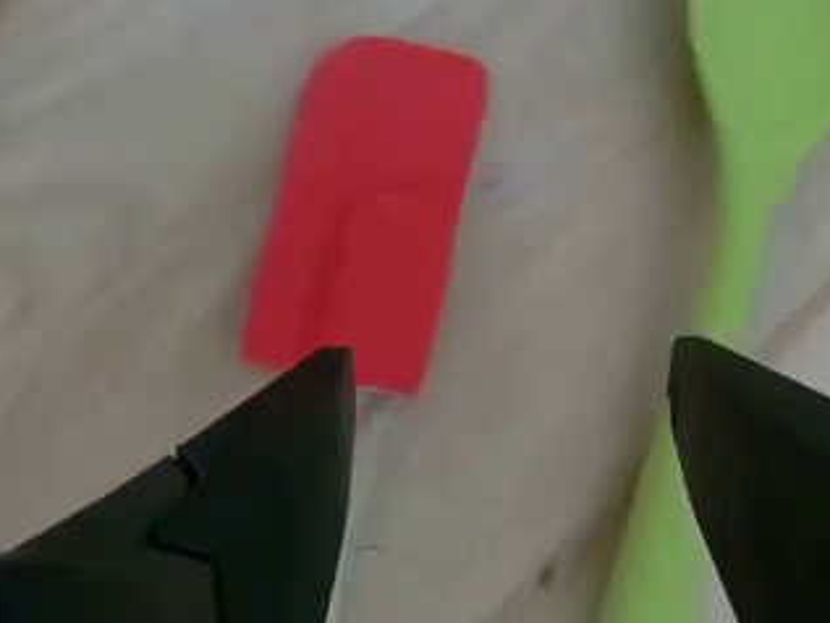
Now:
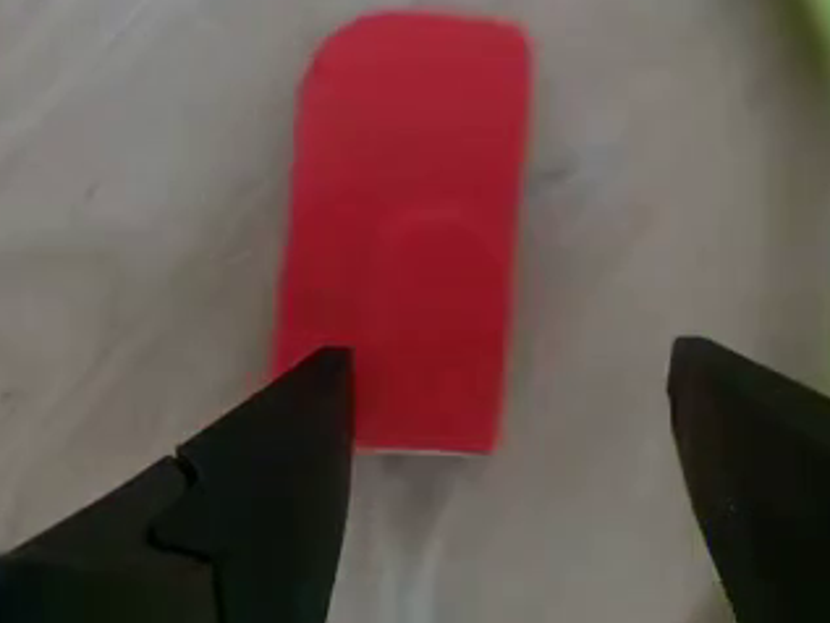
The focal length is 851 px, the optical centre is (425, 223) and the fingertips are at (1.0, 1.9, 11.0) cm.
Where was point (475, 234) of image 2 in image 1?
[426, 223]
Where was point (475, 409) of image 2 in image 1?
[411, 359]
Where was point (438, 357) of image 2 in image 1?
[389, 307]
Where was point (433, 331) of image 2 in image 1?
[386, 286]
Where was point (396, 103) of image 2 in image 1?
[378, 108]
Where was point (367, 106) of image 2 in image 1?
[354, 107]
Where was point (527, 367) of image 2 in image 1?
[453, 331]
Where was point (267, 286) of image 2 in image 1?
[251, 241]
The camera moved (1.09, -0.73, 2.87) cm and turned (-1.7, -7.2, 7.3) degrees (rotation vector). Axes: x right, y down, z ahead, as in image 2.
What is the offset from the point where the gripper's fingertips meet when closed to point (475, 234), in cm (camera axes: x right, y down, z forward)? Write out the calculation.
In image 1: (426, 223)
Lens distortion: small
Corrected for the turn = (426, 223) rotated by (1.7, 7.2, -7.3) degrees = (532, 191)
Shift in x = 532 - 475 = 57 px
Pixels from centre = 532 - 425 = 107 px
Depth = (focal length * move right - pixels from centre * move ahead) / shift = (851 * 1.09 - 107 * 2.87) / 57 = (927.59 - 307.09) / 57 = 620.5 / 57 = 10.9 cm
Right of the camera = (x - centre x) * depth / focal length = (475 - 425) * 10.9 / 851 = 0.6 cm
Down from the camera = (y - centre y) * depth / focal length = (234 - 223) * 10.9 / 851 = 0.1 cm
From the fingertips = (right, down, depth) - fingertips = (0.6, 0.1, 10.9) - (1.0, 1.9, 11.0) = (-0.4, -1.8, -0.1) cm
Would closing now pinch that exact spot? maybe
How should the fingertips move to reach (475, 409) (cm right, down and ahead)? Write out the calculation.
In image 1: (411, 359)
Lens distortion: small
Corrected for the turn = (411, 359) rotated by (1.7, 7.2, -7.3) degrees = (534, 328)
Shift in y = 328 - 409 = -81 px
Pixels from centre = 328 - 223 = 105 px
Depth = (focal length * move down - pixels from centre * move ahead) / shift = (851 * (-0.73) - 105 * 2.87) / (-81) = (-621.23 - 301.35) / (-81) = -922.58 / (-81) = 11.4 cm
Right of the camera = (x - centre x) * depth / focal length = (475 - 425) * 11.4 / 851 = 0.7 cm
Down from the camera = (y - centre y) * depth / focal length = (409 - 223) * 11.4 / 851 = 2.5 cm
From the fingertips = (right, down, depth) - fingertips = (0.7, 2.5, 11.4) - (1.0, 1.9, 11.0) = (-0.3, 0.6, 0.4) cm
Would closing now pinch that exact spot? yes
